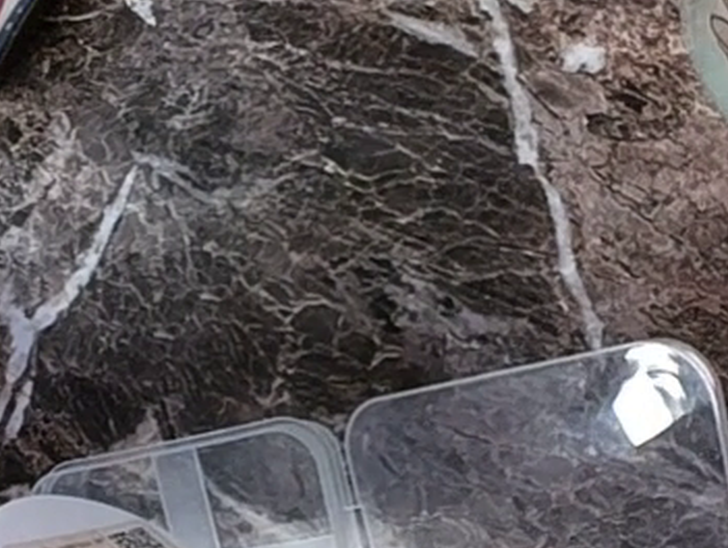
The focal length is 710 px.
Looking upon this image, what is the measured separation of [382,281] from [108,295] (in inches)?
2.39

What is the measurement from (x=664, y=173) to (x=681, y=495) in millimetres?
64

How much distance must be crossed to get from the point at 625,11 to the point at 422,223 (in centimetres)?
6.4

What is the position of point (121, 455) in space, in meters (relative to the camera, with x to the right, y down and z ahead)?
(-0.053, 0.039, 0.145)

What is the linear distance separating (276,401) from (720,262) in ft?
0.308

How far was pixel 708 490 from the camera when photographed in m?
0.125

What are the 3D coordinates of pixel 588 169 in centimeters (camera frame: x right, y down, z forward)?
(4.4, -2.1, 13.6)

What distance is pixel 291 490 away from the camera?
139 mm

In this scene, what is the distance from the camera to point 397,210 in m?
0.141

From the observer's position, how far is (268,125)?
0.484ft

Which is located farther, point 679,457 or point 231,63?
point 231,63

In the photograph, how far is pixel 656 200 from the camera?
13.3 cm

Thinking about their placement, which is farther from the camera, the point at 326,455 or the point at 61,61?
the point at 61,61

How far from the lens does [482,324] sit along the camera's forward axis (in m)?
0.136

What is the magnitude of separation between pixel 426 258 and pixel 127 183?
68mm

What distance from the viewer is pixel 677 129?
13.4cm

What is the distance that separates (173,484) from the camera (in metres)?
0.143

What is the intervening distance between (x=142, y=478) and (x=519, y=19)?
0.415 feet

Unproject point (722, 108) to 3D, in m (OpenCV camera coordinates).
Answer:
(0.072, -0.034, 0.129)

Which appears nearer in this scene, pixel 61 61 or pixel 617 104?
pixel 617 104

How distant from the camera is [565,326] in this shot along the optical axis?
13.4 cm
